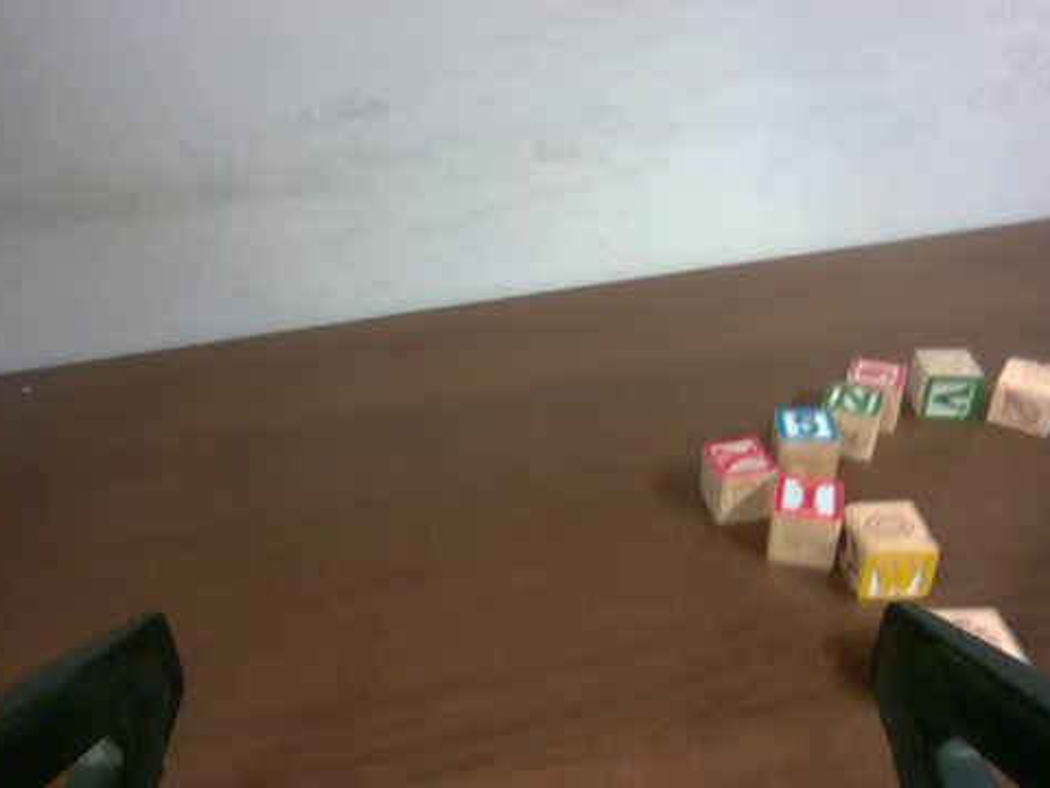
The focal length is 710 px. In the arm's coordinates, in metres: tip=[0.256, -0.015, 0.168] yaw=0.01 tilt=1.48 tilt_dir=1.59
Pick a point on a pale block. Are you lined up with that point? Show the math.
Pale block: at (1033, 384)
Going straight down, the gripper lands: below the picture
Offset right in the picture ~ 0.268 m
Offset up in the picture ~ 0.277 m
Picture right, in the arm's axes = (cos(yaw), sin(yaw)) = (cos(0.01), sin(0.01)) = (1.000, 0.010)
Picture up, in the arm's axes = (-sin(yaw), cos(yaw)) = (-0.010, 1.000)
Move = offset right * picture right + offset up * picture up = 0.268 * (1.000, 0.010) + 0.277 * (-0.010, 1.000) = (0.265, 0.280) m
Target = tip + move = (0.256, -0.015) + (0.265, 0.280) = (0.521, 0.265) m
Length of the move = sqrt(0.265**2 + 0.280**2) = 0.386 m
Lined up (within 0.02 m)? 0.386 >= 0.02, so no
